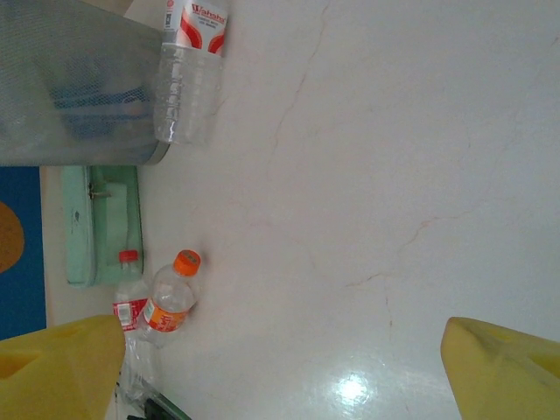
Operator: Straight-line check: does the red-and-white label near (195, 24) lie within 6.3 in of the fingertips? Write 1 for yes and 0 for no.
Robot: 0
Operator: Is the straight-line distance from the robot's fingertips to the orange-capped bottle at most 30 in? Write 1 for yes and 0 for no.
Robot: 1
